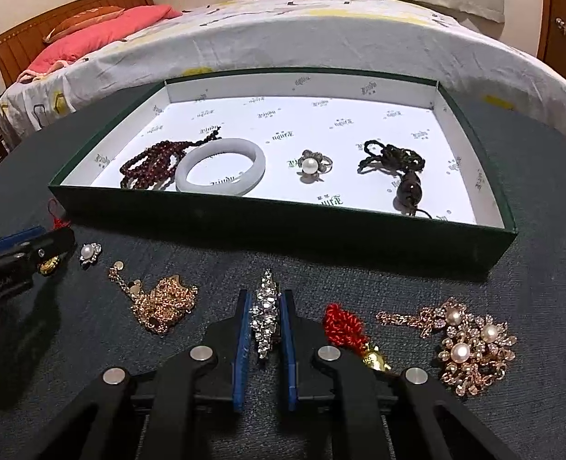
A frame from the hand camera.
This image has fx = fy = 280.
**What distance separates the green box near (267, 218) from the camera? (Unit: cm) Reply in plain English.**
Close to 14.1 cm.

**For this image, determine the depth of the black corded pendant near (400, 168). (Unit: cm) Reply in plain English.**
18.9 cm or so.

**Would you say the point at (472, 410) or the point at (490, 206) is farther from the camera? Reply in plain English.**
The point at (490, 206).

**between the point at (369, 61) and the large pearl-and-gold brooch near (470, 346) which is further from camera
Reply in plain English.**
That would be the point at (369, 61).

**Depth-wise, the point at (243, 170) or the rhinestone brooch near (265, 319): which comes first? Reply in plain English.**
Should be the rhinestone brooch near (265, 319).

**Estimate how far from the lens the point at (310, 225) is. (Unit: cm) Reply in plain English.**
Looks like 13.8 cm.

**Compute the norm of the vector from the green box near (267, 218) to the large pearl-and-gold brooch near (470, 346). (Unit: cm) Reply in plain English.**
Looks like 11.8 cm.

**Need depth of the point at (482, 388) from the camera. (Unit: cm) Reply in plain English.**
Maybe 9.1 cm.

